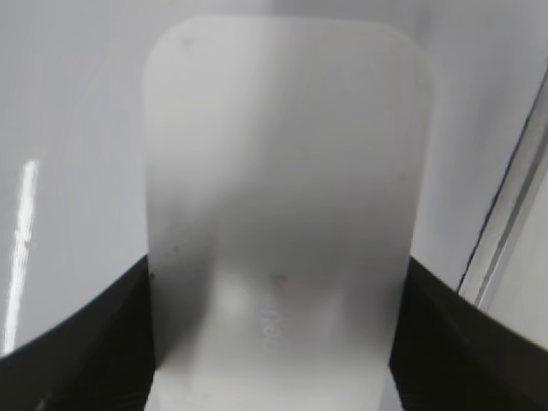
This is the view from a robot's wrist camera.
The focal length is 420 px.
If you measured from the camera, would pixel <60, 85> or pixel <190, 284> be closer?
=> Pixel <190, 284>
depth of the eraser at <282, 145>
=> 3.9 inches
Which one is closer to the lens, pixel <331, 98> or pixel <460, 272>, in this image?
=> Pixel <331, 98>
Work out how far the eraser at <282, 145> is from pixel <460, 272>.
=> 6.9 inches
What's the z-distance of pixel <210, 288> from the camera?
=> 4.2 inches
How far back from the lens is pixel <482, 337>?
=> 3.0 inches
